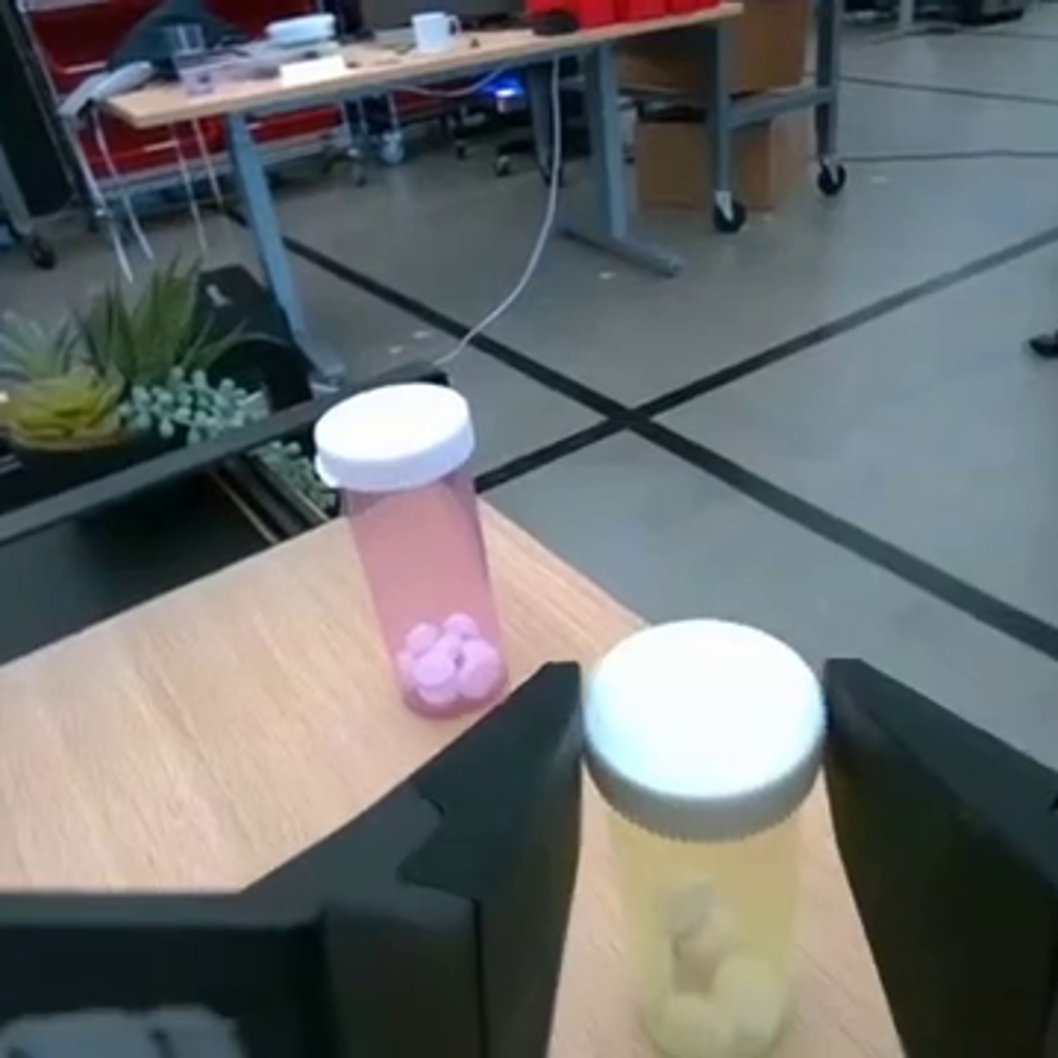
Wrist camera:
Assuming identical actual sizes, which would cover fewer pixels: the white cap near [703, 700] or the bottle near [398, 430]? The bottle.
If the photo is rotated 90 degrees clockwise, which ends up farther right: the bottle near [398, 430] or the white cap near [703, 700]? The bottle.
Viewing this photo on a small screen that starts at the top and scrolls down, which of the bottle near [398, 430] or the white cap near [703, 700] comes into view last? The white cap.
